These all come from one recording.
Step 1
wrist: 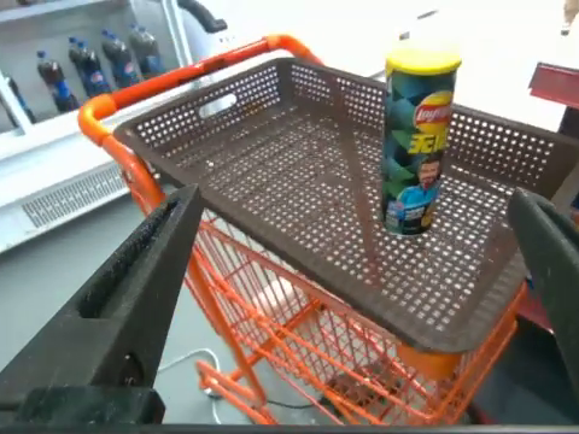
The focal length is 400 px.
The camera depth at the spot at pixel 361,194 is 51cm.
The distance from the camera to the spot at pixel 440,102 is 34cm.
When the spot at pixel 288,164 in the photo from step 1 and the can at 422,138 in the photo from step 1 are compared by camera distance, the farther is the spot at pixel 288,164 in the photo from step 1.
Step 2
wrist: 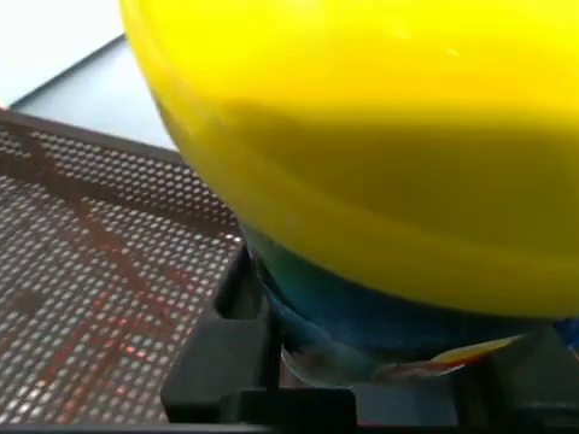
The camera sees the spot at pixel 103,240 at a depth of 44cm.
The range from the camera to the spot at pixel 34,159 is 46cm.
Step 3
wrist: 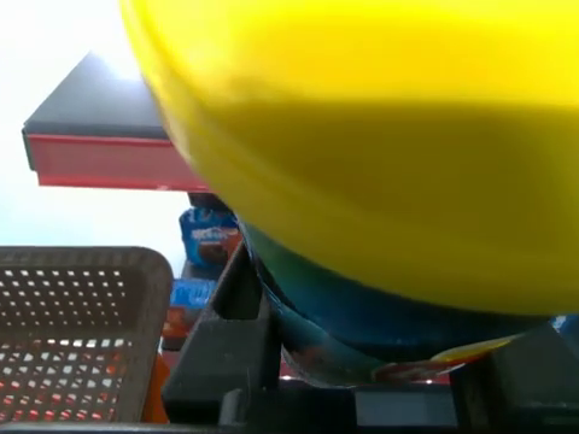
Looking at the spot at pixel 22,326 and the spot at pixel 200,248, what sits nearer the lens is the spot at pixel 22,326.
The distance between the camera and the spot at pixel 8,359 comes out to 33cm.
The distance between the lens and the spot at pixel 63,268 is 30cm.
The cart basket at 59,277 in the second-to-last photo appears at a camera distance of 42cm.
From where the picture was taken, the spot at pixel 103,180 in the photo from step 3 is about 31cm away.
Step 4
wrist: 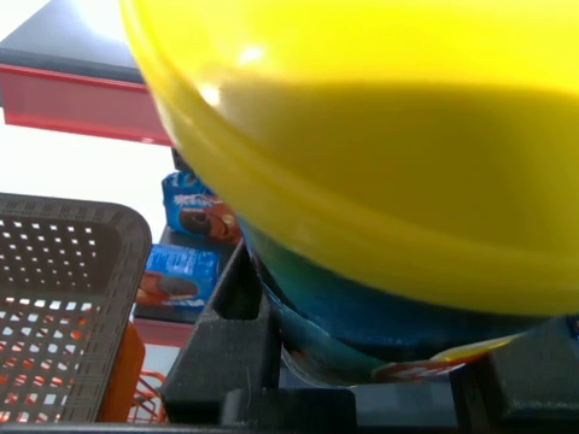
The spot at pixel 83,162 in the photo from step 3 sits 30cm from the camera.
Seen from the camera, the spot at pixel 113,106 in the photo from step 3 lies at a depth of 32cm.
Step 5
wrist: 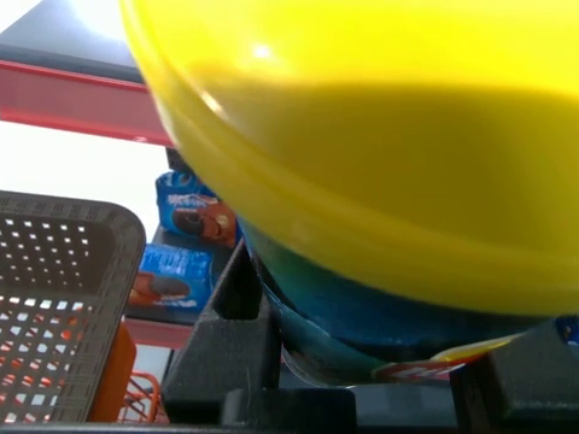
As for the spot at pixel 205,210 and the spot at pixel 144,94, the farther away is the spot at pixel 205,210.
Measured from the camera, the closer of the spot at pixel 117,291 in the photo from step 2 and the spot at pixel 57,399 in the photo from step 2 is the spot at pixel 57,399 in the photo from step 2.
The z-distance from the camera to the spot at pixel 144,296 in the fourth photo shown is 54cm.
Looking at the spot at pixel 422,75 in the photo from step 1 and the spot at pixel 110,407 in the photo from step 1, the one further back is the spot at pixel 422,75 in the photo from step 1.
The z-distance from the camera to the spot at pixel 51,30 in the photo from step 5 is 28cm.
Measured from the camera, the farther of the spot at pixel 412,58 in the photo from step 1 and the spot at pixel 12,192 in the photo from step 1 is the spot at pixel 12,192 in the photo from step 1.
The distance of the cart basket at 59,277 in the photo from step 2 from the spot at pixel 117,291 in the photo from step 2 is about 6cm.
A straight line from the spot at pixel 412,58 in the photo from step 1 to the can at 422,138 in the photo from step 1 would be 7cm long.
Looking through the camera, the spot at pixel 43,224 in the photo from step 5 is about 27cm away.
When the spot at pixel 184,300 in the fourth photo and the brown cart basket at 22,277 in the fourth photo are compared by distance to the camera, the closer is the brown cart basket at 22,277 in the fourth photo.
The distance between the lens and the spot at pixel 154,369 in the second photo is 37cm.
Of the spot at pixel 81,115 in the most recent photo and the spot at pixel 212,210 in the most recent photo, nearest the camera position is the spot at pixel 81,115 in the most recent photo.
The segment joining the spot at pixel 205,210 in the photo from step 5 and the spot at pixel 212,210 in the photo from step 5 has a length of 1cm.
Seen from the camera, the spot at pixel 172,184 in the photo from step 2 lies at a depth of 46cm.
